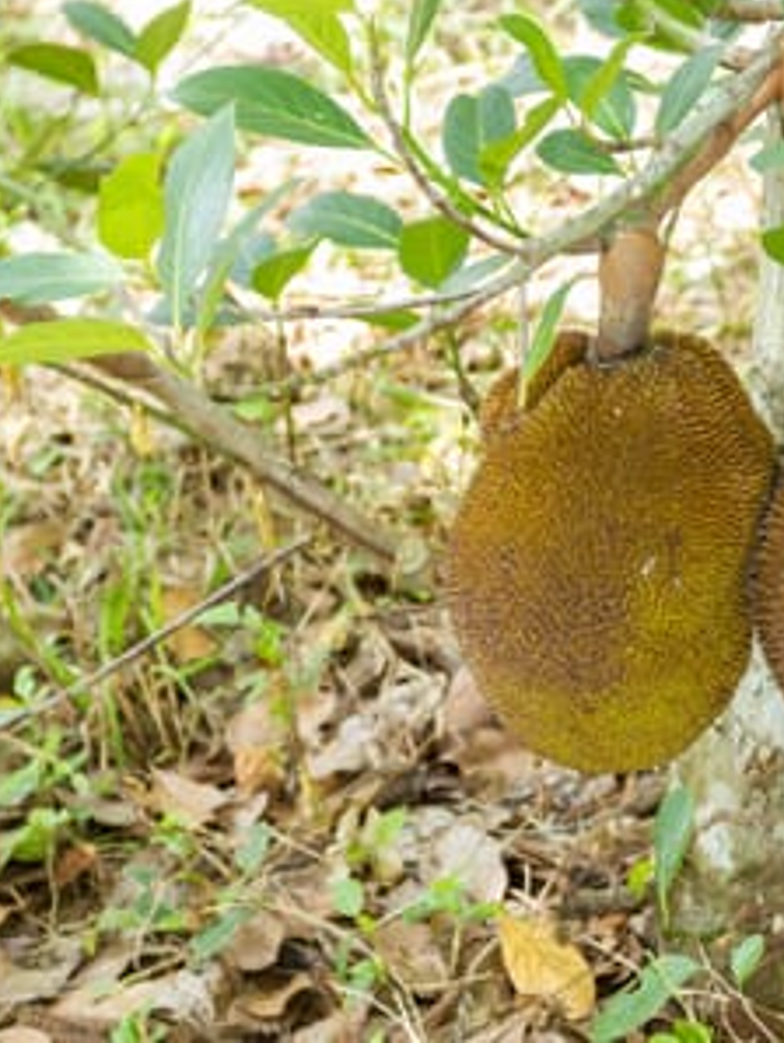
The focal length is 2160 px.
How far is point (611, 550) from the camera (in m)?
1.188
